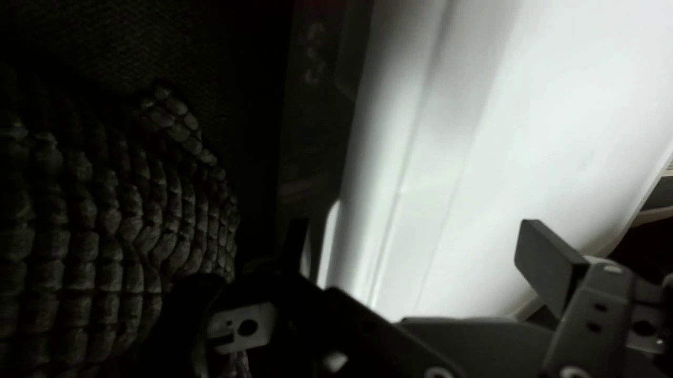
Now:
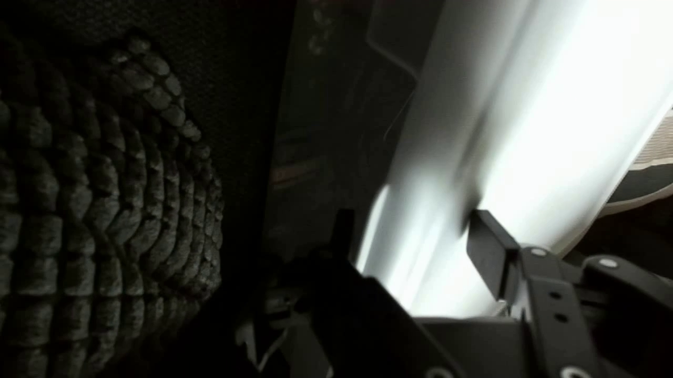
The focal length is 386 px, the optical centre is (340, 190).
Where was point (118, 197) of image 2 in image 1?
[142, 216]
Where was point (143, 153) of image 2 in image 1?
[165, 180]
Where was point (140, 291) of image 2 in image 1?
[158, 289]
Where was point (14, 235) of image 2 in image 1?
[65, 246]
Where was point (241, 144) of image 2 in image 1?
[253, 166]
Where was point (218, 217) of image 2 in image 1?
[232, 230]
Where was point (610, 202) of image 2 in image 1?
[644, 210]
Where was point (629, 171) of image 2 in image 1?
[661, 177]
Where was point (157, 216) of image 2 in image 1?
[174, 230]
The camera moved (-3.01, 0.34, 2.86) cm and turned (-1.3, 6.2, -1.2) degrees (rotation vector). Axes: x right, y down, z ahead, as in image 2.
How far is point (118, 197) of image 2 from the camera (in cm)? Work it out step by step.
Match in image 1: (142, 216)
Lens distortion: small
Without the rotation = (142, 216) rotated by (1.3, -6.2, 1.2) degrees = (86, 204)
Disparity in x = 86 - 118 = -32 px
Pixels from centre = 86 - 340 = -254 px
Depth = (focal length * move right - pixels from centre * move ahead) / disparity = (386 * (-3.01) - (-254) * 2.86) / (-32) = (-1161.86 - (-726.44)) / (-32) = -435.42 / (-32) = 13.6 cm
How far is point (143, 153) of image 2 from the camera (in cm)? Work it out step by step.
Match in image 1: (165, 180)
Lens distortion: small
Without the rotation = (165, 180) rotated by (1.3, -6.2, 1.2) degrees = (112, 166)
Disparity in x = 112 - 143 = -31 px
Pixels from centre = 112 - 340 = -228 px
Depth = (focal length * move right - pixels from centre * move ahead) / disparity = (386 * (-3.01) - (-228) * 2.86) / (-31) = (-1161.86 - (-652.08)) / (-31) = -509.78 / (-31) = 16.4 cm
